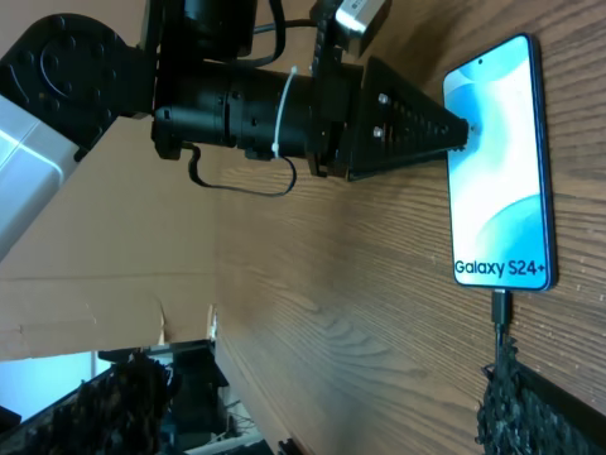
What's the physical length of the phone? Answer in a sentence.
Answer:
It comes to about 15.7 centimeters.
